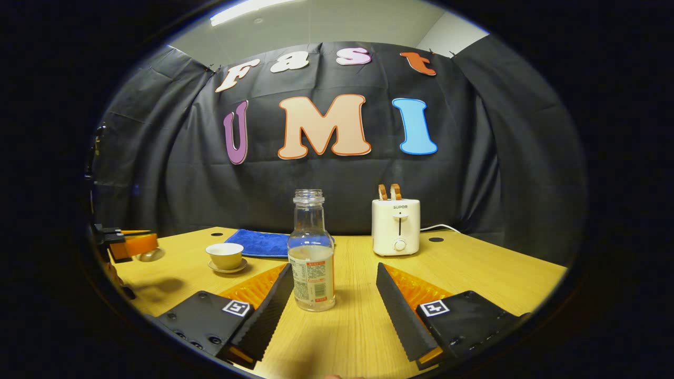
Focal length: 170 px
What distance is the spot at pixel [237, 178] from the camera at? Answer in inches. Close to 26.5 inches.
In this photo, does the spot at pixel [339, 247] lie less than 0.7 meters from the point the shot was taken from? Yes
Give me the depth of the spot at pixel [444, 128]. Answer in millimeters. 571 millimeters.
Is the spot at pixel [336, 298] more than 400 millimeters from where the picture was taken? No
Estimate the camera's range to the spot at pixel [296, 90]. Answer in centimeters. About 62.8 centimeters.
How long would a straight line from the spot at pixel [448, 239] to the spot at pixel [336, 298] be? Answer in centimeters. 47.9 centimeters or so.
